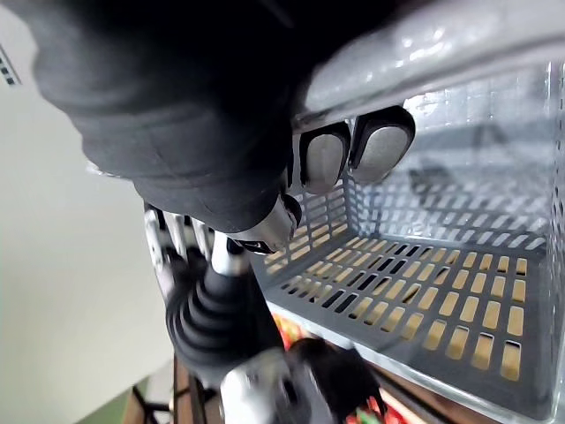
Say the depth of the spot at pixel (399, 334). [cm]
23.0cm

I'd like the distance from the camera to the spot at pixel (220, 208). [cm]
7.5cm

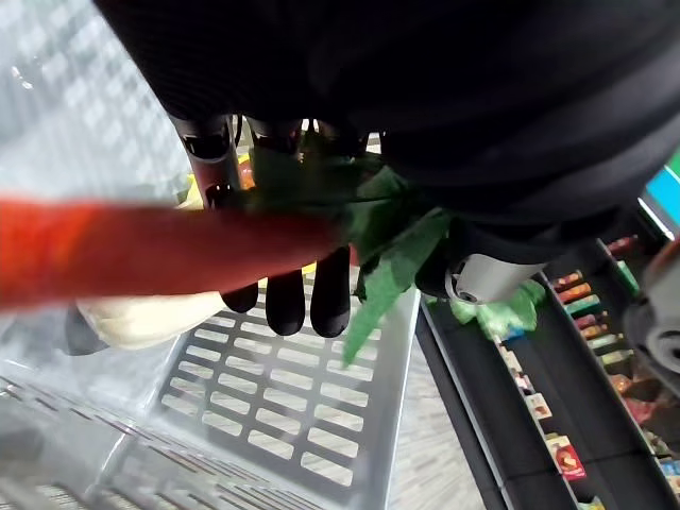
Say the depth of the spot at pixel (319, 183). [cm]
12.8cm

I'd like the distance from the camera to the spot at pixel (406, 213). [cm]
13.6cm

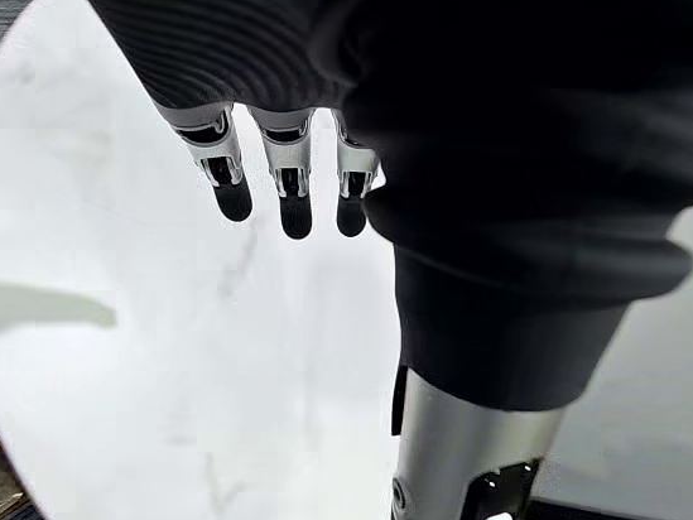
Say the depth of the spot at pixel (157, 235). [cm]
30.0cm

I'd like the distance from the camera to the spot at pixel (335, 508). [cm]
37.7cm

